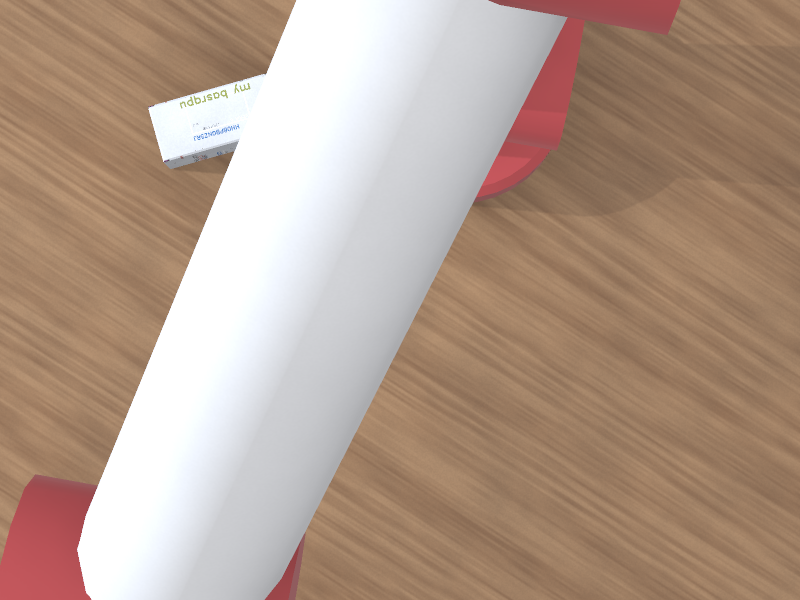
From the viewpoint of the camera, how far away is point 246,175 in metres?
0.560

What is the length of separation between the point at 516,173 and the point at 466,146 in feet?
1.732

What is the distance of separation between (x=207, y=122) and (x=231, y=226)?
1.644 ft

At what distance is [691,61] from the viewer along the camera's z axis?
3.603 feet

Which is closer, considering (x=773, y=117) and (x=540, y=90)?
(x=540, y=90)

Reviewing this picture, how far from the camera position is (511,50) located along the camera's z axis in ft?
1.693

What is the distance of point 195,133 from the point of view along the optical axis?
1063 mm

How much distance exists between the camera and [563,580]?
108.8cm

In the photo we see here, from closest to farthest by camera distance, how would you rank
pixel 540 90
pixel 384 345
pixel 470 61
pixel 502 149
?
pixel 470 61 → pixel 384 345 → pixel 540 90 → pixel 502 149

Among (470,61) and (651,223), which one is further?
(651,223)

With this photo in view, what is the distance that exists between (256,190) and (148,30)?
21.99 inches

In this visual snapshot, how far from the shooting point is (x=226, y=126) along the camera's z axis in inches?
41.86

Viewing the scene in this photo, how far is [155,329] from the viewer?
1.093m

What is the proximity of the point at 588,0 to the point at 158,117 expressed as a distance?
0.589 m

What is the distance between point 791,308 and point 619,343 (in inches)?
3.17

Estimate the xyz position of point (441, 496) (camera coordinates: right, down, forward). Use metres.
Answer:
(0.019, 0.090, 1.090)

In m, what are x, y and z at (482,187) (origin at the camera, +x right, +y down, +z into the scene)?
(0.037, -0.050, 1.061)

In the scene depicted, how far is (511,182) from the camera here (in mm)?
1064

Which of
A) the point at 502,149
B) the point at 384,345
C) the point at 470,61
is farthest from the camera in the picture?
the point at 502,149

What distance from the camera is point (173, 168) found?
3.596 feet

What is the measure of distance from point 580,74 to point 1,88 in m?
0.266

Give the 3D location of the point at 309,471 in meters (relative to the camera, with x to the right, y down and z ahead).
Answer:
(-0.023, 0.044, 0.613)
